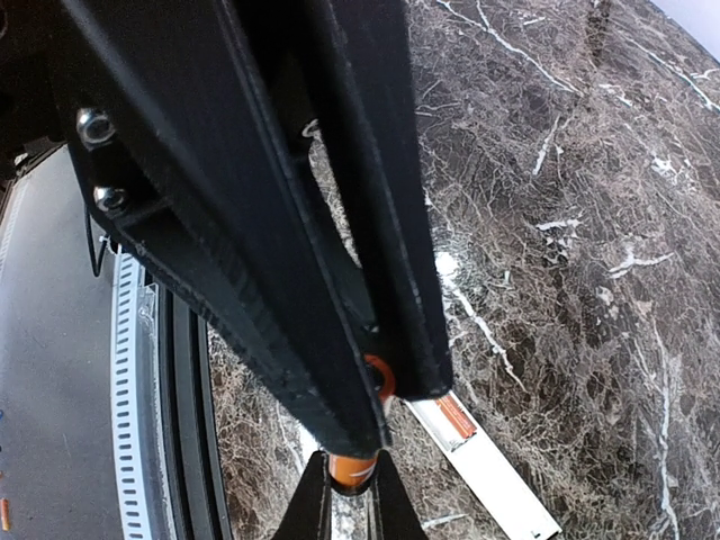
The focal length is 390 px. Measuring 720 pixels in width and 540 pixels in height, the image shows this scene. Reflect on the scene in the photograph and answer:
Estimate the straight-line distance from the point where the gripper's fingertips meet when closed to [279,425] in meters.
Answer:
0.205

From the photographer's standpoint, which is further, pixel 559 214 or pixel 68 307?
pixel 68 307

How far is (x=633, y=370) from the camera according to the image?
0.738 ft

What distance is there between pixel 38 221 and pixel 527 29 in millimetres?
790

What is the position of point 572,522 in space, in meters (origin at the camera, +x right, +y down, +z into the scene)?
(0.154, 0.174, 0.196)

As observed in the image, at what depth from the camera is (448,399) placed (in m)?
0.236

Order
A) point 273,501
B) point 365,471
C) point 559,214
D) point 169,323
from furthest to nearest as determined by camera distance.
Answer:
point 169,323 > point 559,214 > point 273,501 > point 365,471

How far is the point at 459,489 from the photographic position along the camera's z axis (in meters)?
0.229

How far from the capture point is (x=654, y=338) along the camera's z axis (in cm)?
22.9

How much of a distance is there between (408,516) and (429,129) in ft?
1.166

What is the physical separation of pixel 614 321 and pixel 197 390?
346mm

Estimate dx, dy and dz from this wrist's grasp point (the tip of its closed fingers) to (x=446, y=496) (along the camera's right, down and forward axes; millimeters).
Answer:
(66, 103, 135)

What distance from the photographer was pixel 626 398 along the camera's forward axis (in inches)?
8.63

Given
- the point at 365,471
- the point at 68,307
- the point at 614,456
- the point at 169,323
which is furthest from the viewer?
the point at 68,307

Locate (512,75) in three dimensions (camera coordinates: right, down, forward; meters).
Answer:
(0.180, -0.215, 0.363)

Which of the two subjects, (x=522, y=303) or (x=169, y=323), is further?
(x=169, y=323)

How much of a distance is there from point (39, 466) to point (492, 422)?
19.24 inches

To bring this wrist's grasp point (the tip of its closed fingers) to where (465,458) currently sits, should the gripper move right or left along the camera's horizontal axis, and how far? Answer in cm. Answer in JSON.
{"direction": "right", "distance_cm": 7.3}

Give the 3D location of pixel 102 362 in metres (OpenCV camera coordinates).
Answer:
(-0.262, 0.097, 0.344)

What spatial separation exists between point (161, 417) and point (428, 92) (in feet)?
1.377

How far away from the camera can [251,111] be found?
3.8cm

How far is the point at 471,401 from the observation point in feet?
0.827

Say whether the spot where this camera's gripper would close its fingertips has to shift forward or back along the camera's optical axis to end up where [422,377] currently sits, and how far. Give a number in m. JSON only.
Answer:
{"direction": "back", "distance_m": 0.035}

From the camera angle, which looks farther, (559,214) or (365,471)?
(559,214)

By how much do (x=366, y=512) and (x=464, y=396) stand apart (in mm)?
109

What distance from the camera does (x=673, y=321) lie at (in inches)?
8.96

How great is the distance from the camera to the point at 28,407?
0.351 metres
